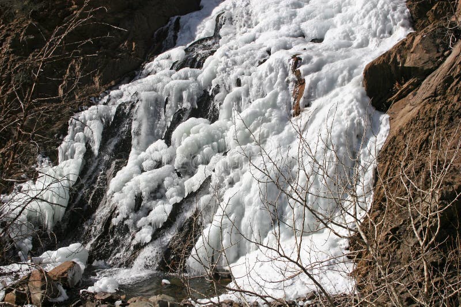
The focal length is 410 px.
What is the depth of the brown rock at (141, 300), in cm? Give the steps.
Opposite edges: (127, 302), (152, 302)
Actual size ≈ 35.2 cm
Size in the image = 152 - 127 = 25 px
Depth = focal length · actual size / size in the image = 410 · 35.2 / 25 = 577.3 cm
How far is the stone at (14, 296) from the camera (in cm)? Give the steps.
Opposite edges: (4, 296), (28, 302)
Actual size ≈ 35.4 cm
Size in the image = √((28 - 4)² + (302 - 296)²) = 25 px
Depth = focal length · actual size / size in the image = 410 · 35.4 / 25 = 580.6 cm
